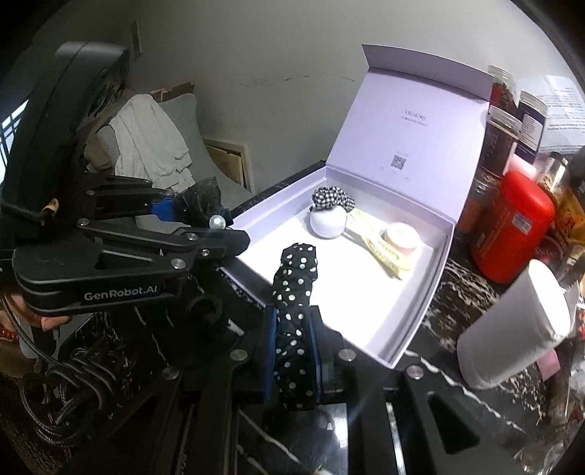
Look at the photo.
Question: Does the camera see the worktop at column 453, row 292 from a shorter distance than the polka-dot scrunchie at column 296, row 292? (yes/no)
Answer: no

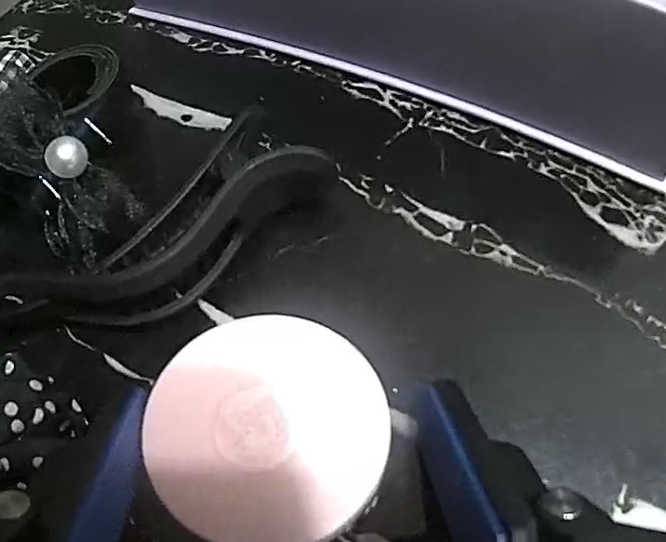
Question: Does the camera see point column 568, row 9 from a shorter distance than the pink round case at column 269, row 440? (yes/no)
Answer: no

